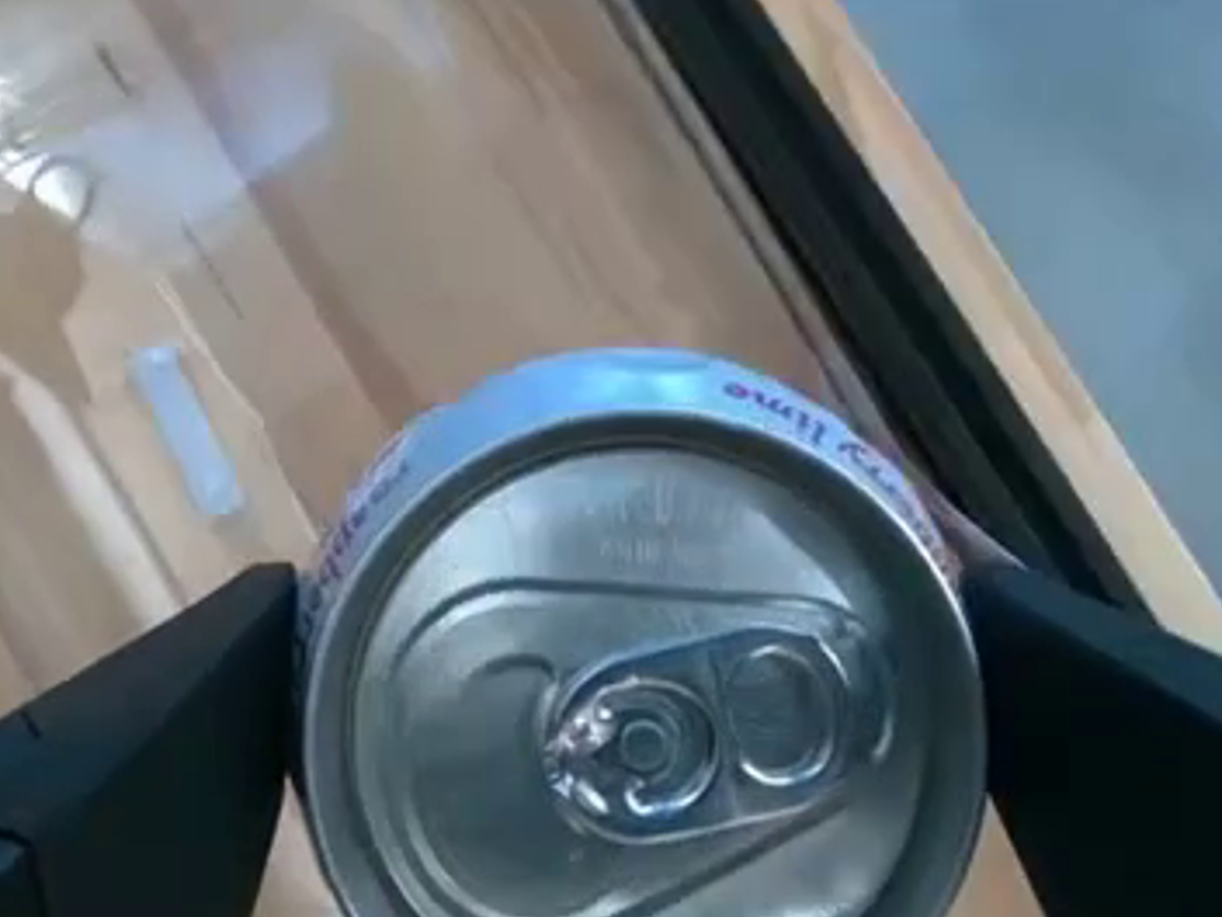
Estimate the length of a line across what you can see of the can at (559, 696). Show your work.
True size ≈ 5.6 cm
Endpoints: (300, 696), (980, 696)
Apparent size = 980 − 300 = 680 px
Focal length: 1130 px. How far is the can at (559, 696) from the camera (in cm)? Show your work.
Distance = focal length × true size ÷ apparent size = 1130 × 5.6 ÷ 680 = 9.3 cm
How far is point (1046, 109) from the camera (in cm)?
117.4
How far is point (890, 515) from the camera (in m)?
0.092
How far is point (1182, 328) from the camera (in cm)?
115.6
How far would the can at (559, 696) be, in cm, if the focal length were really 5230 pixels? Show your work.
Distance = focal length × true size ÷ apparent size = 5230 × 5.6 ÷ 680 = 43.1 cm
